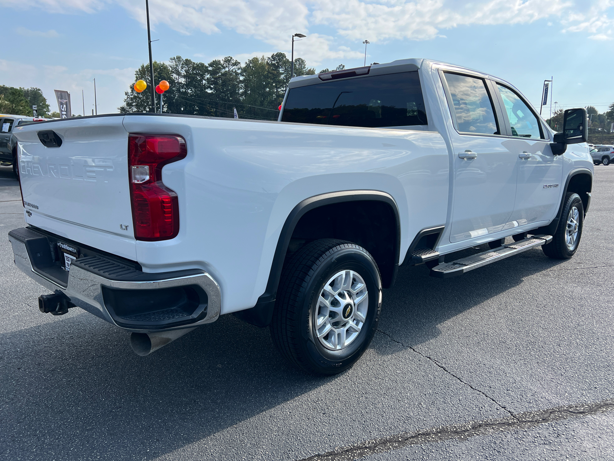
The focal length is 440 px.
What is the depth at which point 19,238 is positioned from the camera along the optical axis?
2.90 metres

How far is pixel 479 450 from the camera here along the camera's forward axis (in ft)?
7.19

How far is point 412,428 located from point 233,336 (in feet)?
5.24

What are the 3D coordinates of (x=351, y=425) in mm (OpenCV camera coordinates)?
(240, 1048, 2391)

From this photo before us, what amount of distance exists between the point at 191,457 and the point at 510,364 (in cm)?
217

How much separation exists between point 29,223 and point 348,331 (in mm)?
2339

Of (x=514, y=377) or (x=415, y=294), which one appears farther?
(x=415, y=294)

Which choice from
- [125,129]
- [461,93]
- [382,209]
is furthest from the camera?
[461,93]

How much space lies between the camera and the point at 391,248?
3203 mm

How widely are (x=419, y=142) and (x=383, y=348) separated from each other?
1.54 m

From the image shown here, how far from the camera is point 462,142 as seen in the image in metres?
3.62

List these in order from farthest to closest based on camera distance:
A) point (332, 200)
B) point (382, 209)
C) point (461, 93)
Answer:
point (461, 93), point (382, 209), point (332, 200)

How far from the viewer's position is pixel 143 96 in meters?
67.9

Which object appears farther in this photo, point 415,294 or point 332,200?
point 415,294

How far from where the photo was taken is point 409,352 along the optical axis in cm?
324

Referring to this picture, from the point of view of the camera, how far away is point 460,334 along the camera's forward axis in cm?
355

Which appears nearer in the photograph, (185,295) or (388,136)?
(185,295)

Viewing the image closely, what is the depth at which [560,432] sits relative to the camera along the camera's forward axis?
91.7 inches

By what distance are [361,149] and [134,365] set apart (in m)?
2.09

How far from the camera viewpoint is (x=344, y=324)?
2.91 metres

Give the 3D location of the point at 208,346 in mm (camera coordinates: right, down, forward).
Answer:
(-731, 859, 3298)

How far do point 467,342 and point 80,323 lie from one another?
3.12 metres

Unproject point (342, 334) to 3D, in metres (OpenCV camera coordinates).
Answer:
(0.23, 0.68, 2.90)
